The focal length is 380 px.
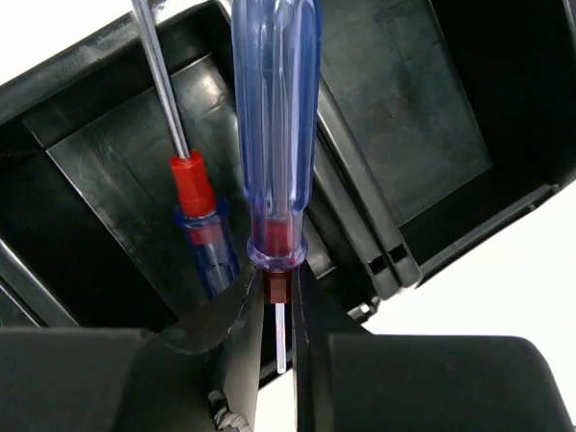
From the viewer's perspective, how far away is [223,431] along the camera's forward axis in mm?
72

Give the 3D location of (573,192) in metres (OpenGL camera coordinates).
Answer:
(0.205, 0.017, -0.263)

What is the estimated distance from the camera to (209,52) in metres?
0.189

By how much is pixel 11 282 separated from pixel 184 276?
99 millimetres

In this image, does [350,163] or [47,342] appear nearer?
[47,342]

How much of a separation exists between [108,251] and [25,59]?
99 millimetres

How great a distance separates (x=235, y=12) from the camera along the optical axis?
0.079 m

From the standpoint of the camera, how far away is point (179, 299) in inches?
8.73

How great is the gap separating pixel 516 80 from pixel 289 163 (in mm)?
159

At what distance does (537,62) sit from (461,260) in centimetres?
13.3

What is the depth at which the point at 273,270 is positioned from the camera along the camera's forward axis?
12.1 cm

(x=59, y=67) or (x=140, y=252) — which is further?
(x=140, y=252)

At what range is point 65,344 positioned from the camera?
3.3cm

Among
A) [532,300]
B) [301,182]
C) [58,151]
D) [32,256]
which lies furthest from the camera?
[532,300]

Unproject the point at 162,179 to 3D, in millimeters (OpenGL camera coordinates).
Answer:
(-68, 20, -204)

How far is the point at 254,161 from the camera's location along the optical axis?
9.7cm

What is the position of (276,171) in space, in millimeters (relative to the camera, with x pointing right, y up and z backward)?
(-3, 11, -97)

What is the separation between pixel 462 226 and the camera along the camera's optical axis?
209 mm

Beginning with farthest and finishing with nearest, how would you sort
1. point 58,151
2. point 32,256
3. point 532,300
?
point 532,300 → point 58,151 → point 32,256

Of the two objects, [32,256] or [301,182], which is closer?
[301,182]

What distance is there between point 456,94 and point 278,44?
0.184m

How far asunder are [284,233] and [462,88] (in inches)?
6.94

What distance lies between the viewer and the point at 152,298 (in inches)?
8.15
